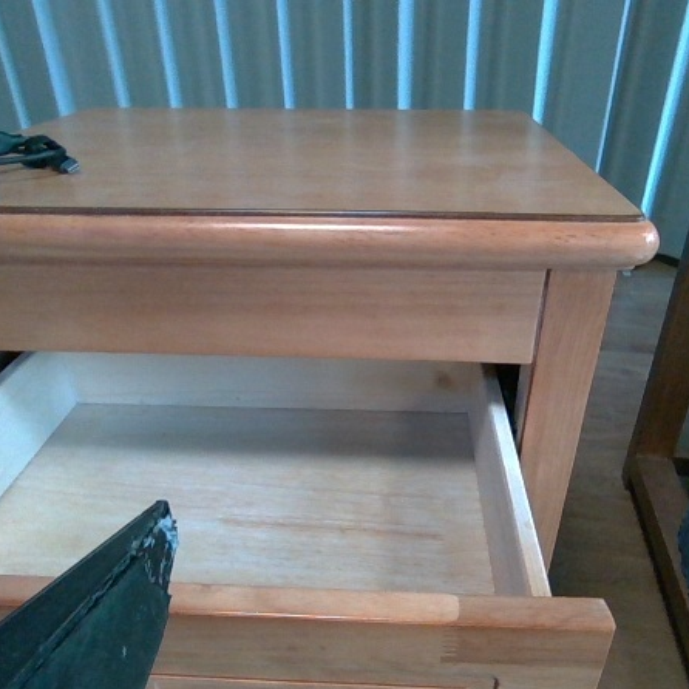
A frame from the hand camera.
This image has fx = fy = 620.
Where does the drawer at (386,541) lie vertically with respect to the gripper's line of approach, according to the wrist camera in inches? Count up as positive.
-8.8

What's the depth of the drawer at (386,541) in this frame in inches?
15.7

